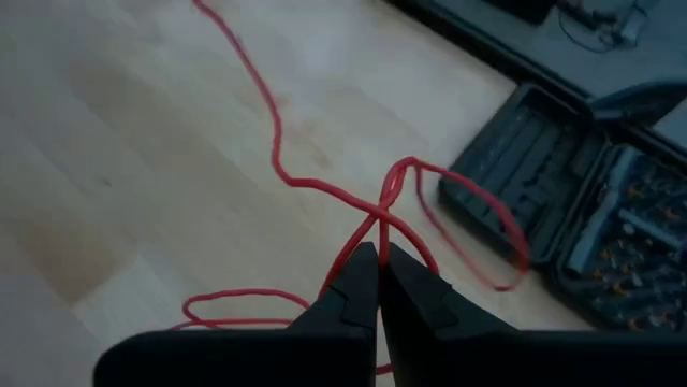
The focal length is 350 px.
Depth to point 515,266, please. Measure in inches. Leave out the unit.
9.7
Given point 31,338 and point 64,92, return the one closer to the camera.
point 31,338
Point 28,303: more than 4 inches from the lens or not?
Yes
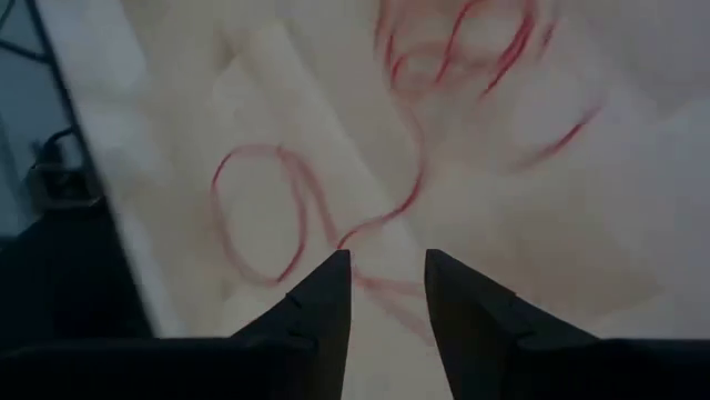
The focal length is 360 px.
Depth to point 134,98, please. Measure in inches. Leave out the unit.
13.4
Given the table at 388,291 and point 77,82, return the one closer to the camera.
table at 388,291
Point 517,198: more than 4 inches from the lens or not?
Yes
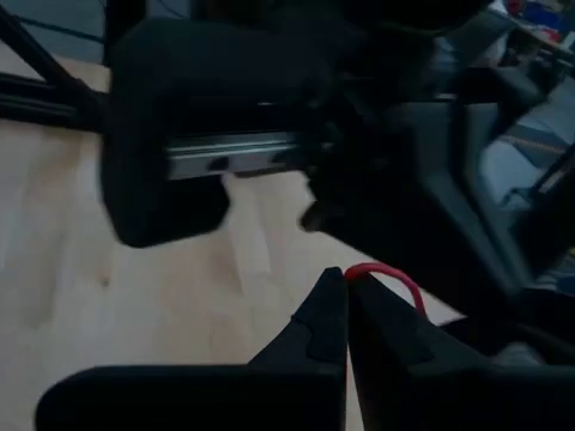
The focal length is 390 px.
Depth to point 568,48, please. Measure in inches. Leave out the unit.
178.6
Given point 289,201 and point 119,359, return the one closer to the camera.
point 119,359
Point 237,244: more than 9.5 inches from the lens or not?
Yes
